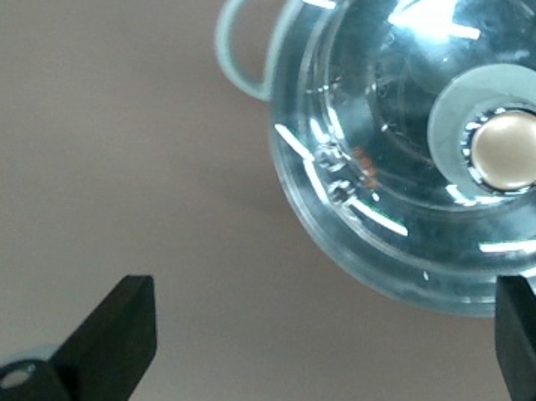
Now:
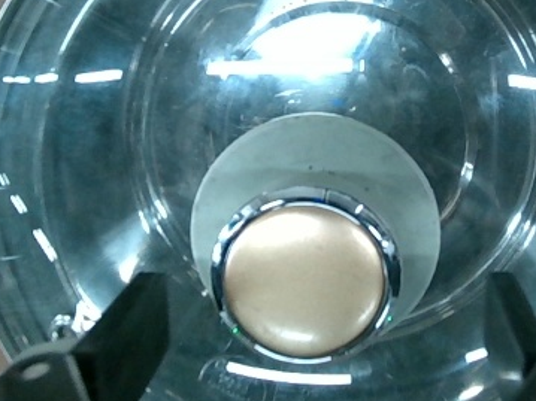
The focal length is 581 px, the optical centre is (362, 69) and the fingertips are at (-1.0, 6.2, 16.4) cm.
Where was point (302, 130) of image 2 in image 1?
[509, 73]
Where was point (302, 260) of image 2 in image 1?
[518, 139]
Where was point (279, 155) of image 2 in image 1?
[496, 85]
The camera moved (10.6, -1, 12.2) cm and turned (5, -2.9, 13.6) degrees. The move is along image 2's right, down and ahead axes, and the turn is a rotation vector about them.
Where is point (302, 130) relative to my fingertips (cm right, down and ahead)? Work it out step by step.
Match in image 1: (509, 73)
Lens distortion: small
Without the rotation = (509, 73) rotated by (-5, 2.9, -13.6) degrees = (544, 85)
Parallax in x = 544 - 302 = 242 px
Pixels from centre = 544 - 362 = 182 px
Depth = (focal length * move right - pixels from centre * move ahead) / parallax = (581 * 10.6 - 182 * 12.2) / 242 = (6158.6 - 2220.4) / 242 = 3938.2 / 242 = 16.3 cm
Right of the camera = (x - centre x) * depth / focal length = (302 - 362) * 16.3 / 581 = -1.7 cm
Down from the camera = (y - centre y) * depth / focal length = (130 - 69) * 16.3 / 581 = 1.7 cm
From the fingertips = (right, down, depth) - fingertips = (-1.7, 1.7, 16.3) - (-1.0, 6.2, 16.4) = (-0.7, -4.5, -0.1) cm
If I closed now, would that point be between the fingertips? no
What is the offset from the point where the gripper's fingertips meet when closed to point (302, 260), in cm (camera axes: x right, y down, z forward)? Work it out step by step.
Match in image 1: (518, 139)
Lens distortion: small
Without the rotation = (518, 139) rotated by (-5, 2.9, -13.6) degrees = (570, 149)
Parallax in x = 570 - 302 = 268 px
Pixels from centre = 570 - 362 = 208 px
Depth = (focal length * move right - pixels from centre * move ahead) / parallax = (581 * 10.6 - 208 * 12.2) / 268 = (6158.6 - 2537.6) / 268 = 3621 / 268 = 13.5 cm
Right of the camera = (x - centre x) * depth / focal length = (302 - 362) * 13.5 / 581 = -1.4 cm
Down from the camera = (y - centre y) * depth / focal length = (260 - 69) * 13.5 / 581 = 4.4 cm
From the fingertips = (right, down, depth) - fingertips = (-1.4, 4.4, 13.5) - (-1.0, 6.2, 16.4) = (-0.4, -1.8, -2.9) cm
If I closed now, would that point be between the fingertips? no
